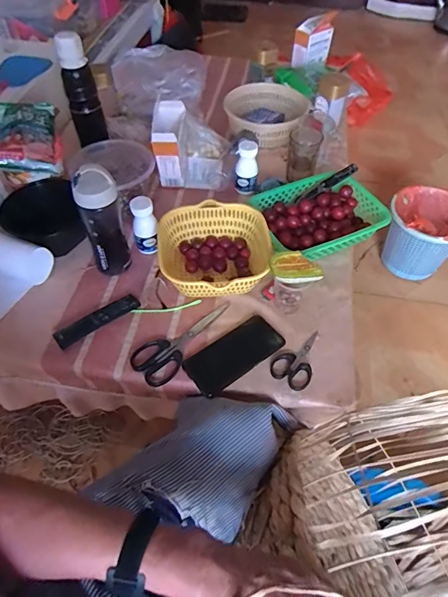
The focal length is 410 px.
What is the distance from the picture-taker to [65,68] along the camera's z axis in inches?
33.26

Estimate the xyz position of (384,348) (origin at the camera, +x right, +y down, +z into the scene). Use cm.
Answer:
(46.6, 14.5, 118.3)

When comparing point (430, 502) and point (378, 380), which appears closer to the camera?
point (430, 502)

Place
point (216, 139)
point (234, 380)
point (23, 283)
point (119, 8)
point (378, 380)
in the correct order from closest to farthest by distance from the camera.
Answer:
point (234, 380)
point (23, 283)
point (216, 139)
point (378, 380)
point (119, 8)

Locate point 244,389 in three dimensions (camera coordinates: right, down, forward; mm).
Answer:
(32, 141, 629)

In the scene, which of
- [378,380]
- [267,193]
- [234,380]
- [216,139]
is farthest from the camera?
[378,380]

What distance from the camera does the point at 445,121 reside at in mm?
1877

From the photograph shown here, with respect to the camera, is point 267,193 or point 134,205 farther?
point 267,193

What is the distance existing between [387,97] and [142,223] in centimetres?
151.0

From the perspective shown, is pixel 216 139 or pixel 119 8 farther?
pixel 119 8

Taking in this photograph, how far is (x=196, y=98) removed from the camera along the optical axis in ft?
3.460

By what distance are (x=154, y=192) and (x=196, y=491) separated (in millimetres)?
644

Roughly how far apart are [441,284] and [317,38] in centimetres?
81.5

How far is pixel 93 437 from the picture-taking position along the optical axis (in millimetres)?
1000

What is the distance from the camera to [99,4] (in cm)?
143.9

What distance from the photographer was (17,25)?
3.674 feet

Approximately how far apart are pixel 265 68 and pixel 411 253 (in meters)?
0.660

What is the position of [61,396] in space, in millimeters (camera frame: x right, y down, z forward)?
(-293, 177, 737)

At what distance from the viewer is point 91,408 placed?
76.3 cm

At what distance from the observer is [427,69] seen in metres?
2.172

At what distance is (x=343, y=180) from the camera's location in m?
0.847

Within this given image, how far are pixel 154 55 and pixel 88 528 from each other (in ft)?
3.616

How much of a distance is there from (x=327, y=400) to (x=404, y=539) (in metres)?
0.449
